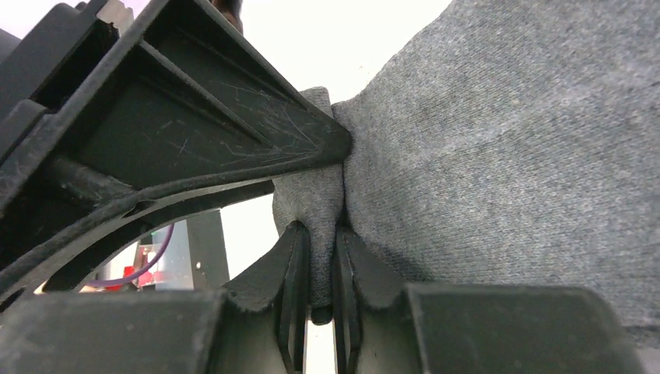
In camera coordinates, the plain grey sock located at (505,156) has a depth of 8 centimetres.
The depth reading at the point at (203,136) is 11 centimetres.
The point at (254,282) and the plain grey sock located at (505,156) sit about 7 centimetres from each other.
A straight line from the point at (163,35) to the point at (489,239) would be 11 centimetres long.
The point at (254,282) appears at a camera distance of 8 centimetres.
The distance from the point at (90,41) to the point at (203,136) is 4 centimetres.
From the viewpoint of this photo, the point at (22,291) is 8 centimetres away.
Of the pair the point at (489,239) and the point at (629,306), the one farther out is the point at (489,239).
